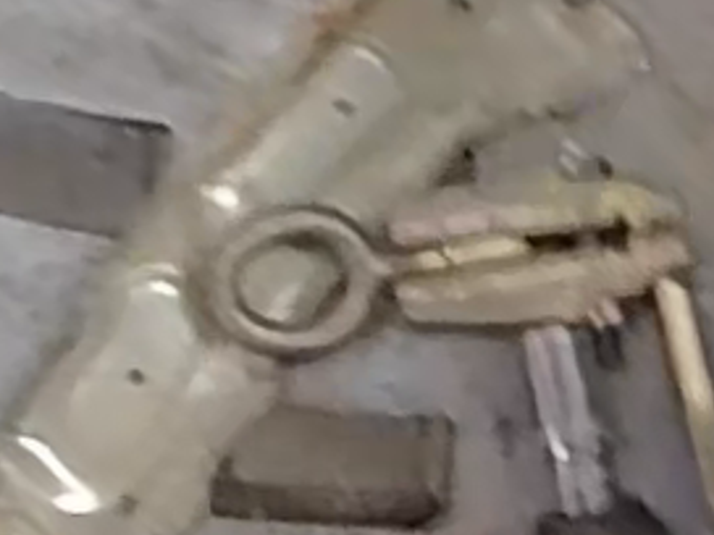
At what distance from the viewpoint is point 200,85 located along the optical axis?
2.626 feet

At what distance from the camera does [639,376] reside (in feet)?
2.51

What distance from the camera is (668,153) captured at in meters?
0.77

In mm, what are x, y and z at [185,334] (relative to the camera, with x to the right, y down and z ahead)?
(-78, 30, 784)

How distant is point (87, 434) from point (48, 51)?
178mm

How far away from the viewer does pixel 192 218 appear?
764mm

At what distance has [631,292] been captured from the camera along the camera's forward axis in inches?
28.63

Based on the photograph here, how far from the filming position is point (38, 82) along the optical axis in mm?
800

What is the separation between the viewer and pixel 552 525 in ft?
2.37

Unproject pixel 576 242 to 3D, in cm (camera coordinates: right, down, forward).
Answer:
(9.6, -1.1, 74.8)

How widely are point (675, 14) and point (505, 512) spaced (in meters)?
0.24

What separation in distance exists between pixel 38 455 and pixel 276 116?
181 millimetres

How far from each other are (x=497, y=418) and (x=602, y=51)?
0.17 metres

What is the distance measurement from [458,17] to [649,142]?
103mm

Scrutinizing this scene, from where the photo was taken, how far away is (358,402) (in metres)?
0.78

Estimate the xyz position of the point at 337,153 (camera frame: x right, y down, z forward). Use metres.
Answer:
(-0.009, -0.051, 0.763)

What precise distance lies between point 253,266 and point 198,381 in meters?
0.06

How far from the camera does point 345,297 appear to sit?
2.472 ft
